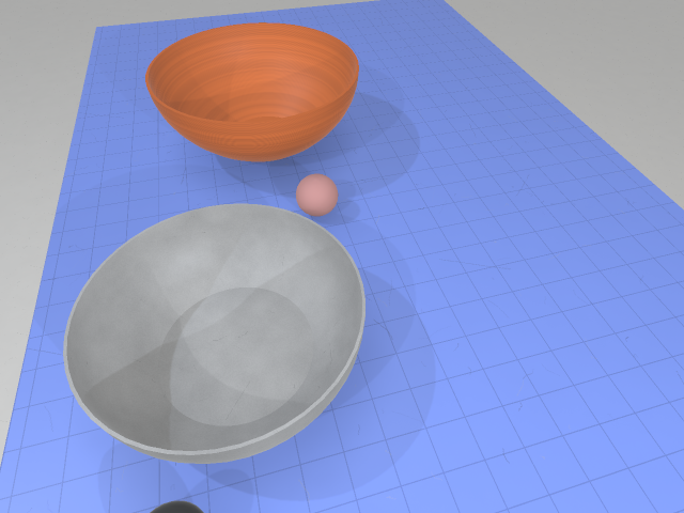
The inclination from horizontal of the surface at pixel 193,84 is 56 degrees.
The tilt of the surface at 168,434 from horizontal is 44 degrees.
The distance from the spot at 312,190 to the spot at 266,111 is 168 millimetres.
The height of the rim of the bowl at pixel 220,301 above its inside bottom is 53 millimetres.
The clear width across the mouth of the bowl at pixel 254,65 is 180 millimetres.
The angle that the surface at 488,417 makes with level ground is 0 degrees.
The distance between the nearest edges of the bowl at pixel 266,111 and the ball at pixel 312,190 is 26 millimetres.
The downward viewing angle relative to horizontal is 49 degrees.
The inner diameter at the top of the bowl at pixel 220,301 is 159 millimetres.
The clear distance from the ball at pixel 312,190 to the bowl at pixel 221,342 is 50 millimetres.
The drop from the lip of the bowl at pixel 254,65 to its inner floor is 74 millimetres.
